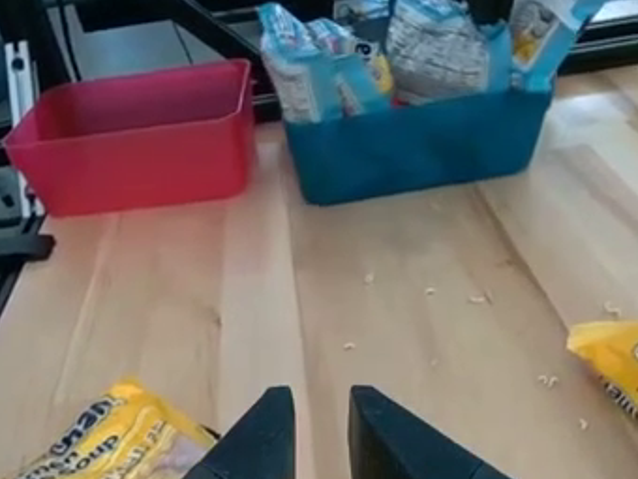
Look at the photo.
[request] To reach the blue tray located at 458,139, which way would the yellow noodle packet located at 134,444 need to slide across the image, right or left?
[reply] right
[request] If the robot picked up the yellow noodle packet and carried it over to the blue tray located at 458,139, would it move up or down in the image?
[reply] up
[request] To reach where the blue tray located at 458,139 sits, must the yellow noodle packet move closer to the camera or farther from the camera?
[reply] farther
[request] Is a gripper opening of 30 mm wide enough to fit around the blue tray located at 458,139? Return a boolean.
[reply] false
